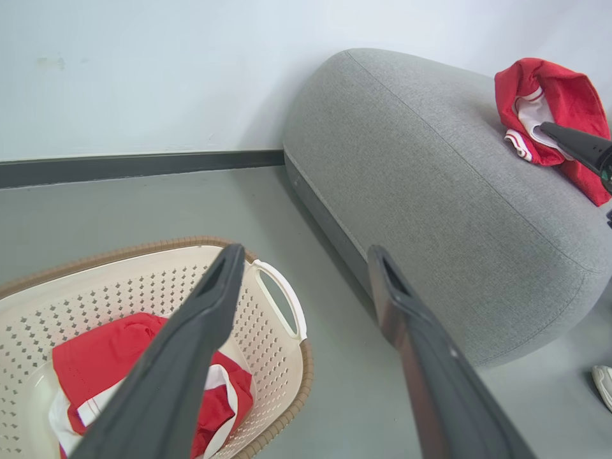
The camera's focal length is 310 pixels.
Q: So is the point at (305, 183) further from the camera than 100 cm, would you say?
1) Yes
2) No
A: 2)
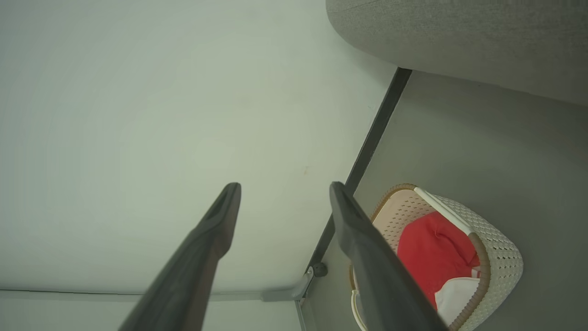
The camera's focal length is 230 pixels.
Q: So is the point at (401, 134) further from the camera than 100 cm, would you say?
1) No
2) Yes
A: 1)
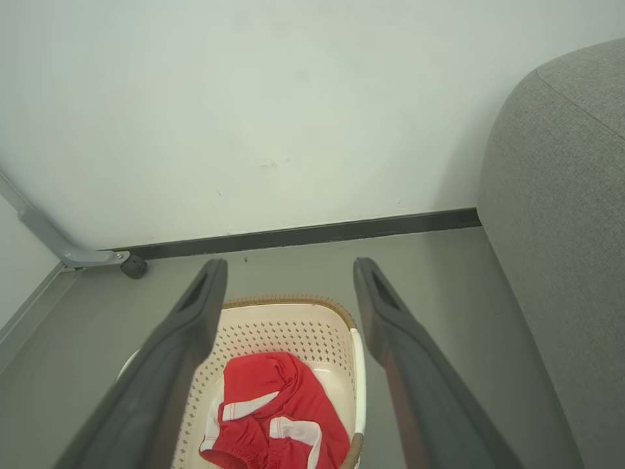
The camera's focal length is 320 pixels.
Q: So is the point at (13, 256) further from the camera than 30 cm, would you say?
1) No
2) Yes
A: 2)
